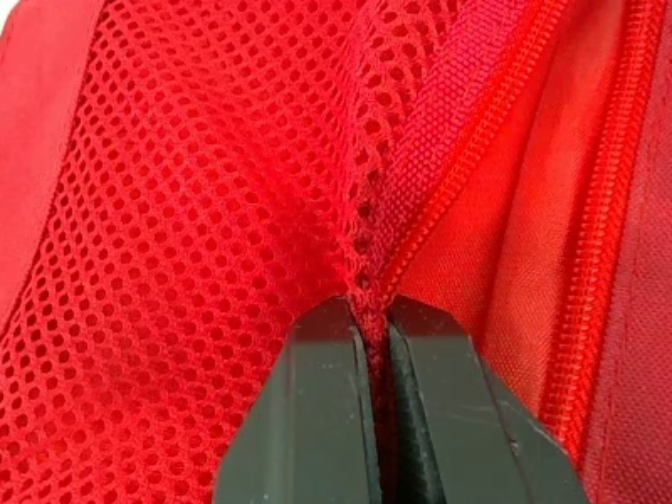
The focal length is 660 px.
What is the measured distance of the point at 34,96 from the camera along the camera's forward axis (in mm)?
160

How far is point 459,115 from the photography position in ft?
0.33

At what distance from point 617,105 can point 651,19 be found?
0.062 ft

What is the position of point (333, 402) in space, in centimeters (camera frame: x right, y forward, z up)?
(0.0, 6.7, -1.5)

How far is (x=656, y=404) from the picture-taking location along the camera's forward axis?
3.57 inches

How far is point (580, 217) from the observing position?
0.10 metres

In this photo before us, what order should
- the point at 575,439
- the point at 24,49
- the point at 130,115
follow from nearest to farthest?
the point at 575,439
the point at 130,115
the point at 24,49

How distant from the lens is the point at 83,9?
0.505ft

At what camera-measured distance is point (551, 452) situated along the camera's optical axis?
0.06 m

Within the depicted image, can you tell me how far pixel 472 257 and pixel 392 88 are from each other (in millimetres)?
28

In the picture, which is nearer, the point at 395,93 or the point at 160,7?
the point at 395,93

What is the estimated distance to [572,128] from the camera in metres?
0.11

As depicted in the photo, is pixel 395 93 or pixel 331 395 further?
pixel 395 93

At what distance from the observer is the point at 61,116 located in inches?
5.59

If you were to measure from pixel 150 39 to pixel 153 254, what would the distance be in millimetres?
52

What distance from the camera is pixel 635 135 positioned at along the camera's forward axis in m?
0.11

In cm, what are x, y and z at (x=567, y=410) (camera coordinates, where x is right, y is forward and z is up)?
(3.1, 9.0, -2.2)

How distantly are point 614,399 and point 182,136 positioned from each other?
0.08 m

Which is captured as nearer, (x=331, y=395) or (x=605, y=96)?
(x=331, y=395)

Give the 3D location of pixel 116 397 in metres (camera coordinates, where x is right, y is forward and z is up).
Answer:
(-0.035, 0.105, -0.024)

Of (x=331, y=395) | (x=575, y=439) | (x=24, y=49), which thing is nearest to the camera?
(x=331, y=395)

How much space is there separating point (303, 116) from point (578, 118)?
0.05 metres
